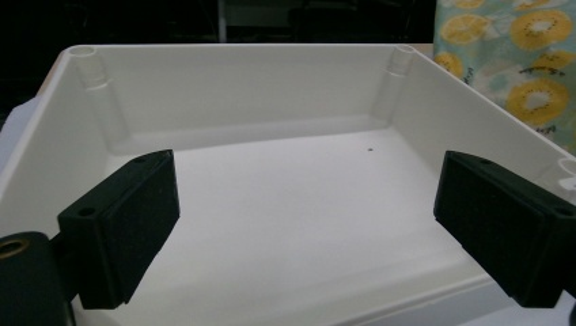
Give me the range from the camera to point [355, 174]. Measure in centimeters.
Looks like 26.1 centimeters.
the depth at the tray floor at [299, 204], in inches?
The camera is 9.0 inches from the tray floor at [299, 204].
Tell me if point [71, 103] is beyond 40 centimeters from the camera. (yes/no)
no
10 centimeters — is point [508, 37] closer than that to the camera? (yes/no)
no
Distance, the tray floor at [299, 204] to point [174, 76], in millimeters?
I'd say 148 millimeters.
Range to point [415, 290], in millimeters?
Its depth is about 189 millimeters.
